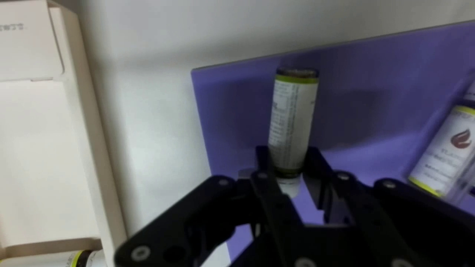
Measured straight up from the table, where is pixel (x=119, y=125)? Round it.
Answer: 0 cm.
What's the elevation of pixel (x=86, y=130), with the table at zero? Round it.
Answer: 2 cm.
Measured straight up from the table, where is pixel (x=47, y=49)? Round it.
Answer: 2 cm.
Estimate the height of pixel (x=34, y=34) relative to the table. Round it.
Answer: 2 cm.
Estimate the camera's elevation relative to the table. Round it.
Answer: 17 cm.
